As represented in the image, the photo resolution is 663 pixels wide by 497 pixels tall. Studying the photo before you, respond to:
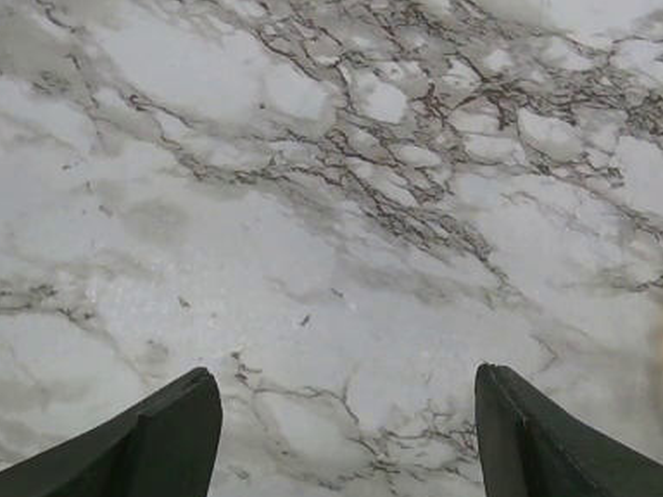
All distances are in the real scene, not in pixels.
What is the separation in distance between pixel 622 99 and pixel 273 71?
0.190 m

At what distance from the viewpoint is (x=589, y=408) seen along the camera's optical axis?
12.89 inches

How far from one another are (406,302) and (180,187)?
4.66 inches

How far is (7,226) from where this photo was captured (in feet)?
0.995

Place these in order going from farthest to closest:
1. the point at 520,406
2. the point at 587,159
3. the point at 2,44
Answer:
1. the point at 587,159
2. the point at 2,44
3. the point at 520,406

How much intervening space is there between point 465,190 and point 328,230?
0.073 metres

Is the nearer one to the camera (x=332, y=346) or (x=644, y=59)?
(x=332, y=346)

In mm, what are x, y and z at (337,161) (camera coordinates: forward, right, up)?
(334, 3, 42)

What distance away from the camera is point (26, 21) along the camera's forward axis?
324 millimetres

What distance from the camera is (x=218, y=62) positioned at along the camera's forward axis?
0.334 meters

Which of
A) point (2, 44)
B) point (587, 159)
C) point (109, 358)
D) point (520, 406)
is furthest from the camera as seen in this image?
point (587, 159)

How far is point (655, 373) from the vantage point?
13.27 inches

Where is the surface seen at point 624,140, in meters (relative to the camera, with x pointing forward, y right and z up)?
(0.362, 0.160, 0.059)

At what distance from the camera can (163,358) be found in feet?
0.988

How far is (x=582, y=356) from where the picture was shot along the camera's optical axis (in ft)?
1.090

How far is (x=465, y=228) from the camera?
0.337m

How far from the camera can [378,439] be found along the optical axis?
0.308 m

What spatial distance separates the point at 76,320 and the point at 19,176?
0.068 m

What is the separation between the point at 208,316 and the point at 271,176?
0.072 meters

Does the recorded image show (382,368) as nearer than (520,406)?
No

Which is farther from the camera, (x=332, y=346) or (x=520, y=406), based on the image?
(x=332, y=346)

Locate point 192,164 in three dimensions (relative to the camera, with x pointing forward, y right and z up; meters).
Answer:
(0.322, -0.064, 0.038)

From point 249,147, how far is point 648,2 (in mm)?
246
